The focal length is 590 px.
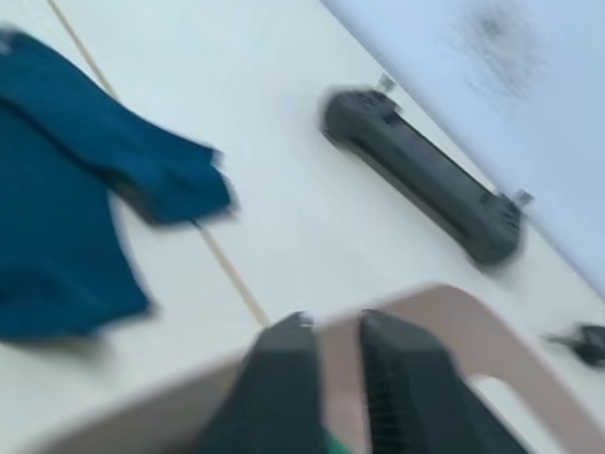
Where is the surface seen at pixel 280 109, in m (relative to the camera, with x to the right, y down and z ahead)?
(-0.021, -0.109, 0.560)

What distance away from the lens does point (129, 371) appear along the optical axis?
29.2cm

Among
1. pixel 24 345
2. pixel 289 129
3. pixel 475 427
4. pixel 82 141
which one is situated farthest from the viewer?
pixel 289 129

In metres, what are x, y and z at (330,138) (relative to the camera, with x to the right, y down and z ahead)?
(0.027, -0.084, 0.569)

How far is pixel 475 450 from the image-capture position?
0.07 m

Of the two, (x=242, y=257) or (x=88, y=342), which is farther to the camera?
(x=242, y=257)

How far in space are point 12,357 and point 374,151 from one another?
38.2 centimetres

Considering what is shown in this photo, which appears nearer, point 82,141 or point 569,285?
point 82,141

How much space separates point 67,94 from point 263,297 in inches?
7.68

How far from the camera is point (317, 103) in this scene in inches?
23.73

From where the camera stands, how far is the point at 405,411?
70 millimetres

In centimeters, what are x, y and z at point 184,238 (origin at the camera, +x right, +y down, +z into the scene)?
(-7.8, 0.8, 38.4)

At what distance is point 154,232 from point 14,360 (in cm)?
13.1

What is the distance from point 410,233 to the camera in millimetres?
524

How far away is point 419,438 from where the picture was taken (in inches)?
2.63

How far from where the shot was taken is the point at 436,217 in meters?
0.56

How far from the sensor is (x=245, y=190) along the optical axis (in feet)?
1.48

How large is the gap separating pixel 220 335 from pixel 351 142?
280mm

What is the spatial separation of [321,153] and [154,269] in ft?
0.79

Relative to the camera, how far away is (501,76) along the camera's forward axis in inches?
27.22

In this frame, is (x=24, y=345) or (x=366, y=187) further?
(x=366, y=187)

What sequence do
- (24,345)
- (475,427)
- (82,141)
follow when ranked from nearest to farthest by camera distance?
1. (475,427)
2. (24,345)
3. (82,141)

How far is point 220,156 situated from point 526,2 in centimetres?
41.5
